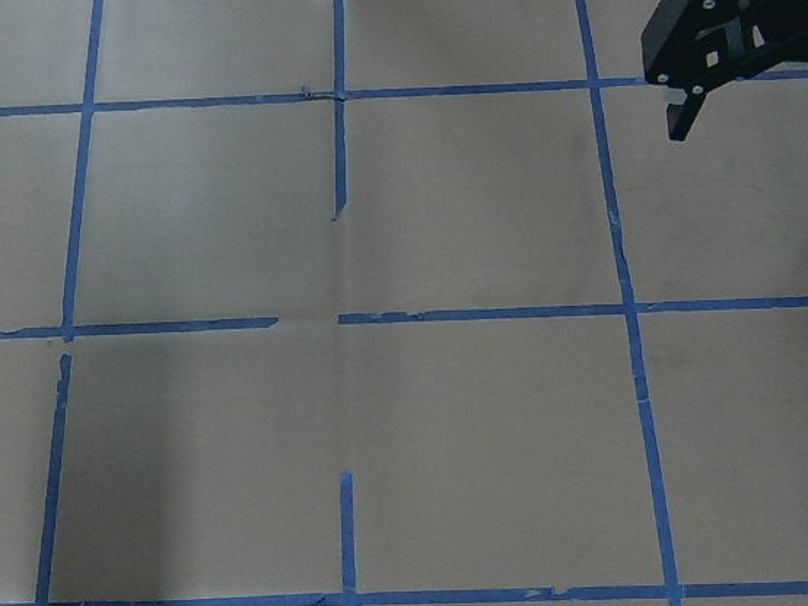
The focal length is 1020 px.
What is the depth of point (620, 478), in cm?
81.4
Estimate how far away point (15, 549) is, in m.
0.812
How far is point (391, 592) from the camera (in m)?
0.784
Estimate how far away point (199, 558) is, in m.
0.802
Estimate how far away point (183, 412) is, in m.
0.859
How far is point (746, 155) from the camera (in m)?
0.931
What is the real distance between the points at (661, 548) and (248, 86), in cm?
56.4
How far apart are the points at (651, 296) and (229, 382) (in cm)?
36.9
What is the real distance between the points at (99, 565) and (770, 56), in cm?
59.9
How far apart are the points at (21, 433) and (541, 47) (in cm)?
60.6
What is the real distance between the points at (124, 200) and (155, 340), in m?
0.149
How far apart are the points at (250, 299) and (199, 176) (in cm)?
13.8
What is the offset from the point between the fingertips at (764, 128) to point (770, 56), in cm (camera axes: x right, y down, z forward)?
-2.8, -1.8, -7.1
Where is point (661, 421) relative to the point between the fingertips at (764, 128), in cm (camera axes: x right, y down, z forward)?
4.9, 17.6, 30.6
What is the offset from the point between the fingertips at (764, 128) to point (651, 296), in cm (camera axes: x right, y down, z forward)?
5.6, 7.3, 35.2
